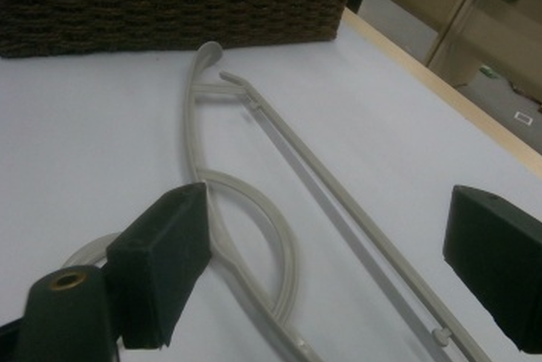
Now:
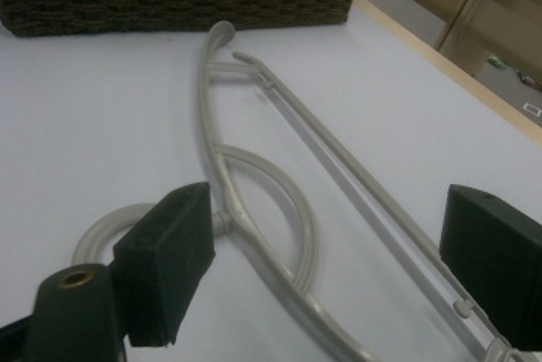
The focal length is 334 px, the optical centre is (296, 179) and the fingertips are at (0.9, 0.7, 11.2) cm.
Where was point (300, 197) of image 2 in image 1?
[282, 221]
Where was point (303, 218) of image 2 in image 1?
[284, 242]
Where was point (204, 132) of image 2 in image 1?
[188, 156]
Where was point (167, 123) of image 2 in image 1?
[151, 146]
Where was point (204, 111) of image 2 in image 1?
[189, 133]
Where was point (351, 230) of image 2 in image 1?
[333, 255]
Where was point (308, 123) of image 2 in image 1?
[293, 145]
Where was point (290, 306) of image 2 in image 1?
[270, 337]
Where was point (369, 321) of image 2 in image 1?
[349, 350]
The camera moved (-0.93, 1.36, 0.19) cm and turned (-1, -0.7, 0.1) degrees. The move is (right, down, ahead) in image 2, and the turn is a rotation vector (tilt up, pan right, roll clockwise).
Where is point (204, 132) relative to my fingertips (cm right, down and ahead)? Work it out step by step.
Same point in image 1: (188, 156)
Lens distortion: small
Without the rotation = (188, 156) rotated by (1, 0.7, -0.1) degrees = (192, 150)
Shift in y = 150 - 132 = 18 px
Pixels from centre = 150 - 179 = -29 px
Depth = (focal length × move down - pixels from centre × move ahead) / shift = (334 × 1.36 - (-29) × 0.19) / 18 = (454.24 - (-5.51)) / 18 = 459.75 / 18 = 25.5 cm
Right of the camera = (x - centre x) × depth / focal length = (204 - 296) × 25.5 / 334 = -7.0 cm
Down from the camera = (y - centre y) × depth / focal length = (132 - 179) × 25.5 / 334 = -3.6 cm
From the fingertips = (right, down, depth) - fingertips = (-7.0, -3.6, 25.5) - (0.9, 0.7, 11.2) = (-7.9, -4.3, 14.3) cm
Between the fingers? no
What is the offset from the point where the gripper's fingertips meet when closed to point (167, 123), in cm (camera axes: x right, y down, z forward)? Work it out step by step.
Same point in image 1: (151, 146)
Lens distortion: small
Without the rotation = (151, 146) rotated by (1, 0.7, -0.1) degrees = (155, 141)
Shift in y = 141 - 123 = 18 px
Pixels from centre = 141 - 179 = -38 px
Depth = (focal length × move down - pixels from centre × move ahead) / shift = (334 × 1.36 - (-38) × 0.19) / 18 = (454.24 - (-7.22)) / 18 = 461.46 / 18 = 25.6 cm
Right of the camera = (x - centre x) × depth / focal length = (167 - 296) × 25.6 / 334 = -9.9 cm
Down from the camera = (y - centre y) × depth / focal length = (123 - 179) × 25.6 / 334 = -4.3 cm
From the fingertips = (right, down, depth) - fingertips = (-9.9, -4.3, 25.6) - (0.9, 0.7, 11.2) = (-10.8, -5.0, 14.4) cm
Between the fingers? no
